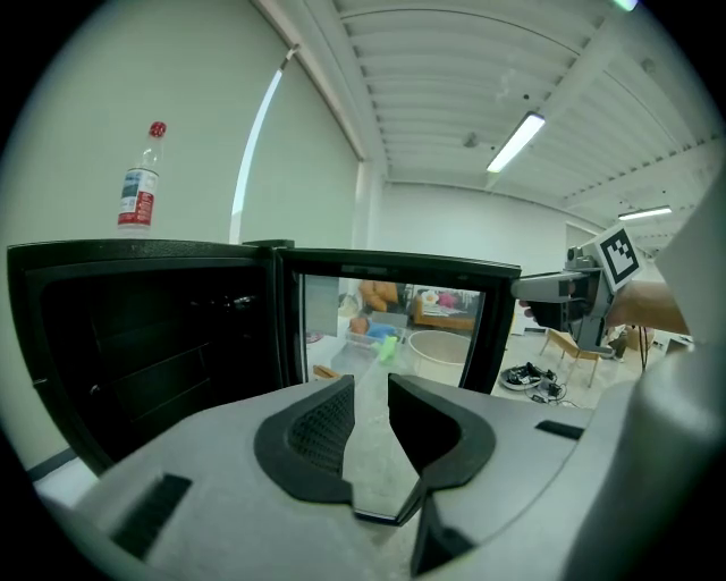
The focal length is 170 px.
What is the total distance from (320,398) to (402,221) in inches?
131.08

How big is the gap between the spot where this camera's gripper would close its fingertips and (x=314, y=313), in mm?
259

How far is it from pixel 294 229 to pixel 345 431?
4.360 ft

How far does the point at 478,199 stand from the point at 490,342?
3612 millimetres

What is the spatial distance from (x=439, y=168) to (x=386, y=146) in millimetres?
1077

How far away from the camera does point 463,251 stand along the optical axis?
2.895 metres

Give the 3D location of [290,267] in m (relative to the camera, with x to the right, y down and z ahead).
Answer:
(-0.139, -0.042, 0.291)

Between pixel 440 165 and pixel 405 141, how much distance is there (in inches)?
33.58

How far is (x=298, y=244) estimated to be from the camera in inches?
49.91

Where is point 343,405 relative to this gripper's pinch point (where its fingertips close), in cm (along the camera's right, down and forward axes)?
(-2.3, 1.5, -1.9)

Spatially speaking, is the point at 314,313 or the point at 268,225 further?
the point at 268,225

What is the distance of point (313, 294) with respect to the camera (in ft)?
1.072

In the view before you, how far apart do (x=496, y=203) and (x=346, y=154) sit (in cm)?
284.0

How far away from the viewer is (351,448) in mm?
775

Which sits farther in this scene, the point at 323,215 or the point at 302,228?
the point at 323,215

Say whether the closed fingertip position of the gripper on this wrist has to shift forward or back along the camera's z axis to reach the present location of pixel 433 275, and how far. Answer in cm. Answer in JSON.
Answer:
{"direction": "forward", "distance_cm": 11.5}

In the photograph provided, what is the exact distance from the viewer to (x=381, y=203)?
3003mm

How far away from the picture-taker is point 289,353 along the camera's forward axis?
0.332 m

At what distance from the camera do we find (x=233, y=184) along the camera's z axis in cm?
63.6

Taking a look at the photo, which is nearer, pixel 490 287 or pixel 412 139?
pixel 490 287

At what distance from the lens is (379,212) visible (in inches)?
113.24

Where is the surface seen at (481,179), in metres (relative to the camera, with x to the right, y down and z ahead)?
(2.135, -2.096, 2.575)

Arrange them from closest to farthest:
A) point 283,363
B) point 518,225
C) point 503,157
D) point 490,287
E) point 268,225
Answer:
point 490,287, point 283,363, point 268,225, point 503,157, point 518,225

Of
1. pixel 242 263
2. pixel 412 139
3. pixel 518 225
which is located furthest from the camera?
pixel 518 225

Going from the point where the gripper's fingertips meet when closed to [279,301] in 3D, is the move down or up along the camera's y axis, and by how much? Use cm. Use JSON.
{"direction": "up", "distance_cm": 3.3}

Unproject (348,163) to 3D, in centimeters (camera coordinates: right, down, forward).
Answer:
(-24.6, -158.0, 185.6)

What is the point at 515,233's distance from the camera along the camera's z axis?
2.611 m
